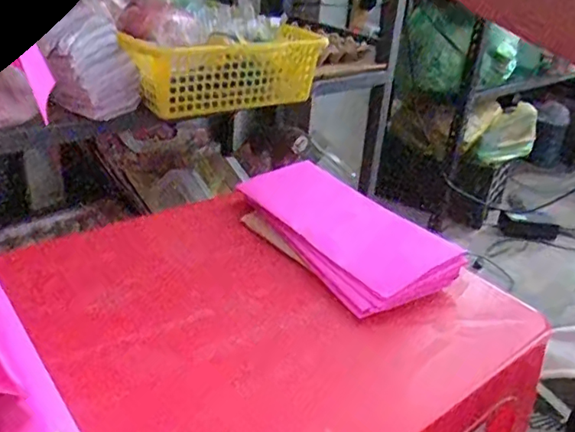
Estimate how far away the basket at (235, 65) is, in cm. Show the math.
Endpoints: (122, 48), (327, 39)
Real size ≈ 34.0 cm
Apparent size = √((327 - 122)² + (48 - 39)²) = 205 px
Focal length ≈ 560 px
Depth = focal length · real size / apparent size = 560 · 34.0 / 205 = 92.9 cm
